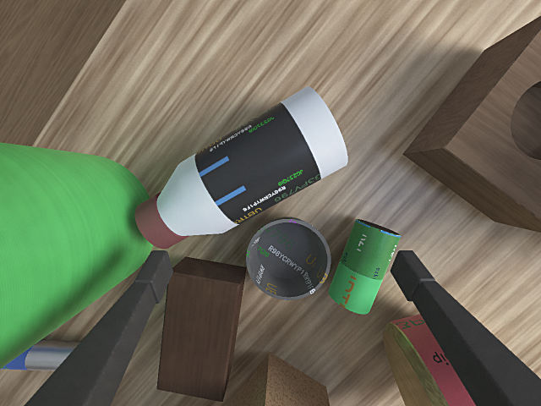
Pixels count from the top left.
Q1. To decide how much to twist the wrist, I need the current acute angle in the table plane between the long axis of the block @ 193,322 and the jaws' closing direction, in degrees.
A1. About 82 degrees.

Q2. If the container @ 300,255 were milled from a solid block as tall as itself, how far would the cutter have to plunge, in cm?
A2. About 1.9 cm.

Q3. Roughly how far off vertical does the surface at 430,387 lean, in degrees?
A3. About 19 degrees.

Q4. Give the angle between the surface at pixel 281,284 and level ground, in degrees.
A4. About 81 degrees.

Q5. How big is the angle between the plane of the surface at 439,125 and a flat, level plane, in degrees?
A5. About 90 degrees.

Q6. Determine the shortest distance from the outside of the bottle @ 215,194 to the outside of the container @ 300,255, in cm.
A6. About 0.8 cm.

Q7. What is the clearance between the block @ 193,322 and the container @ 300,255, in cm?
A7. About 0.6 cm.

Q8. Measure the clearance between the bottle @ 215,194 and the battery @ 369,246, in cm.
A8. About 3.4 cm.

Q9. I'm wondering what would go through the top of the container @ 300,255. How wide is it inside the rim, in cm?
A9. About 4.5 cm.

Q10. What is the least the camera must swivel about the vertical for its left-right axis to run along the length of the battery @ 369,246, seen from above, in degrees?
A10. About 72 degrees.

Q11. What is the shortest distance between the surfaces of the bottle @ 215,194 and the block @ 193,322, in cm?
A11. About 1.4 cm.

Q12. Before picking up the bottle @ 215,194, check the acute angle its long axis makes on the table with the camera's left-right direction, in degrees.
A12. About 29 degrees.

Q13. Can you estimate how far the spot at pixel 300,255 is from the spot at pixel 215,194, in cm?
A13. About 7.4 cm.

